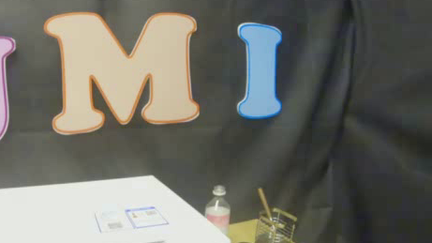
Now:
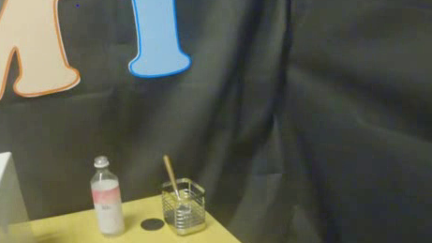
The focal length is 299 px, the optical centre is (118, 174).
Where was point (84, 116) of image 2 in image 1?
[197, 147]
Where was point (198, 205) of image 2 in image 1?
[286, 231]
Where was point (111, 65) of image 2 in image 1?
[223, 103]
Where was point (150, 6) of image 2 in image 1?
[258, 53]
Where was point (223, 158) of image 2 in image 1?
[293, 191]
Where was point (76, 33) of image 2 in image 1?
[200, 69]
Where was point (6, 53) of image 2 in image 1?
[140, 78]
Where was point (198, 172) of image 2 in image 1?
[274, 203]
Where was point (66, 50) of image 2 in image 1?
[191, 84]
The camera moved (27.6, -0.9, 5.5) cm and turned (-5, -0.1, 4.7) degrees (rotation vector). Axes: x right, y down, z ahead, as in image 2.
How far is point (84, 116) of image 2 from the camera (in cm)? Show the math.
Match in image 1: (197, 147)
Lens distortion: too large to triangulate
Depth by eye ≈ 68.9 cm
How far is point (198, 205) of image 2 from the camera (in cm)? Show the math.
Match in image 1: (286, 231)
Lens distortion: too large to triangulate
Depth by eye ≈ 62.7 cm
